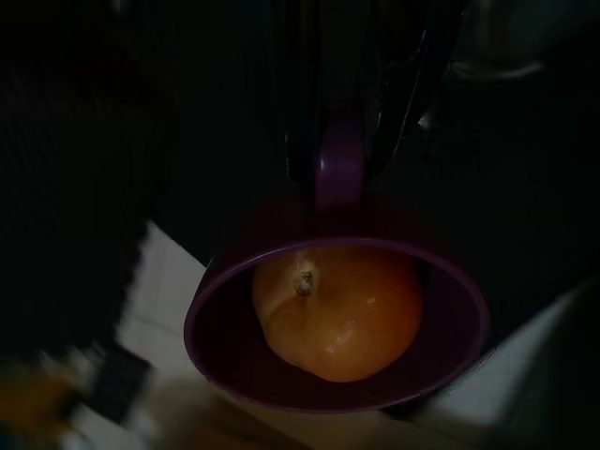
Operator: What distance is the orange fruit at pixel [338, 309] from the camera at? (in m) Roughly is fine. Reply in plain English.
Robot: The orange fruit at pixel [338, 309] lies at roughly 0.11 m from the camera.
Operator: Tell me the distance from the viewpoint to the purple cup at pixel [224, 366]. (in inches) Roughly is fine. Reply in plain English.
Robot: Along the camera's viewing axis, the purple cup at pixel [224, 366] is 5 in out.
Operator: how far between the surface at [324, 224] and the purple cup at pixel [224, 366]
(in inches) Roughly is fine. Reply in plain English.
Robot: The straight-line distance between the surface at [324, 224] and the purple cup at pixel [224, 366] is 3 in.
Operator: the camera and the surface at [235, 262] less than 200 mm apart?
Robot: yes
